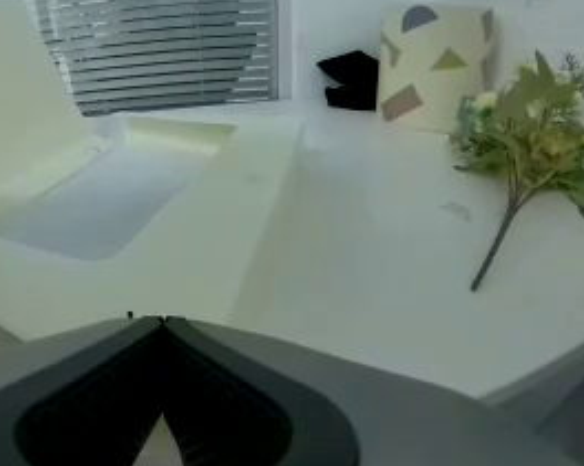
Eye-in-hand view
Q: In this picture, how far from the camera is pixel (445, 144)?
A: 18.2 inches or so.
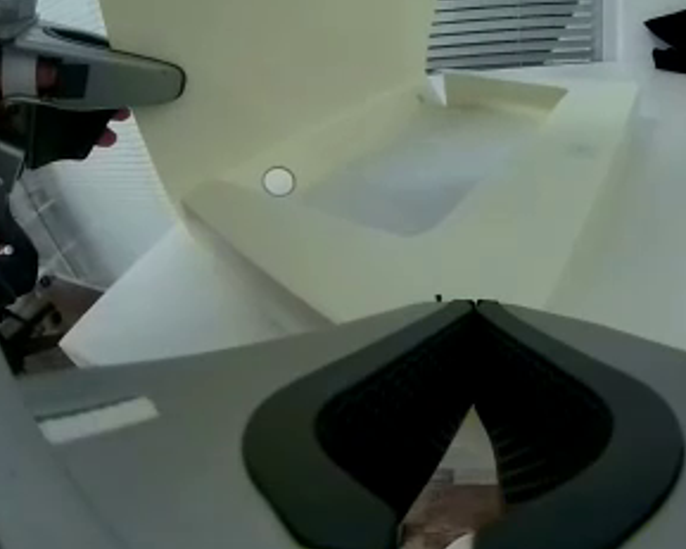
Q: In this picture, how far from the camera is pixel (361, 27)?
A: 10.4 inches or so.
